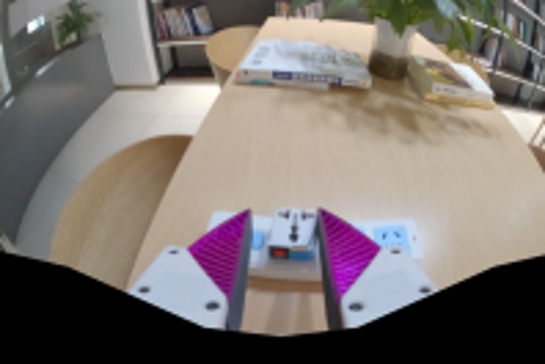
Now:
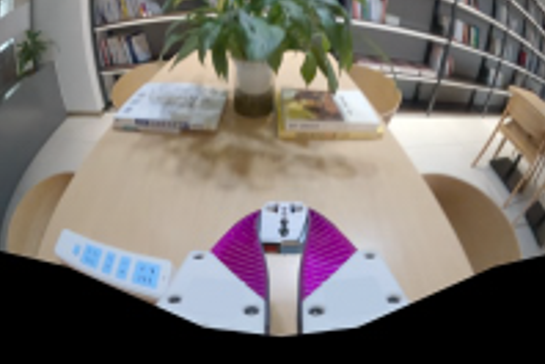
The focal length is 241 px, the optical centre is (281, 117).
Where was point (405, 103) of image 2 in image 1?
hidden
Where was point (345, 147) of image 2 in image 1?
[474, 113]
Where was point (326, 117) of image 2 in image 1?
[458, 84]
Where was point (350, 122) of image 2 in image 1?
[477, 91]
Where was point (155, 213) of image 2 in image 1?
[346, 172]
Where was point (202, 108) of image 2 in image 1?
[348, 66]
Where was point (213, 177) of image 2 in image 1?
[390, 132]
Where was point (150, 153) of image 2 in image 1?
[303, 107]
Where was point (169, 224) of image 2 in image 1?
[369, 182]
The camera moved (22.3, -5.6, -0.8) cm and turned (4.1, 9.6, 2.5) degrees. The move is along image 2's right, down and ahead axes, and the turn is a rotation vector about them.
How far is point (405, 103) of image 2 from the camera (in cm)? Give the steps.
Match in image 1: hidden, so can't triangulate
Depth by eye: about 230.9 cm
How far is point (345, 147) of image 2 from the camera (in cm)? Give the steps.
Match in image 1: (474, 113)
Lens distortion: too large to triangulate
Depth by eye: about 47.1 cm
